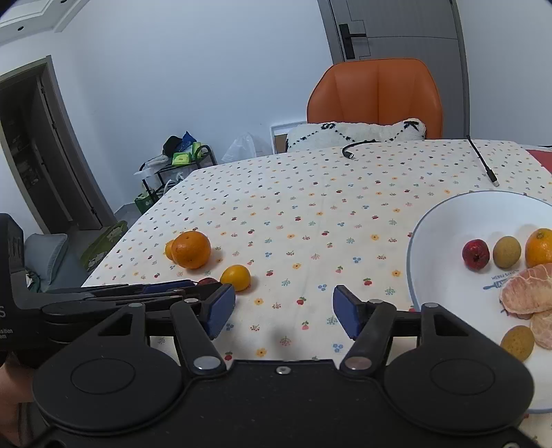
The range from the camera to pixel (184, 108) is one hundred seventy-one centimetres.
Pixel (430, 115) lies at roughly sixty-one centimetres from the camera.
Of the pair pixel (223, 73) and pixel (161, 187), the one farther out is pixel (161, 187).
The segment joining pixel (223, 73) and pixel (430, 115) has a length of one hundred forty-three centimetres.
